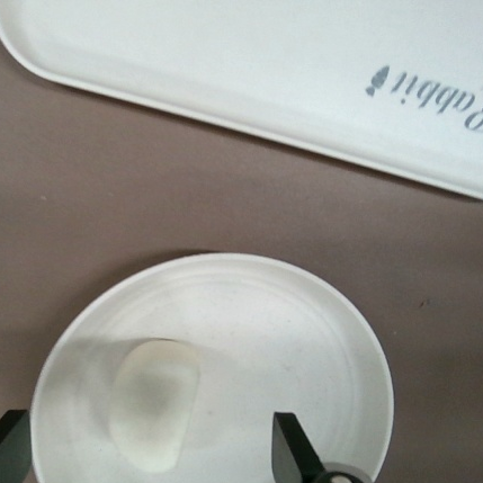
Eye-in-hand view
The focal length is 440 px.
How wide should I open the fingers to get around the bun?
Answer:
about 4.6 cm
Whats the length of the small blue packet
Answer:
not in the image
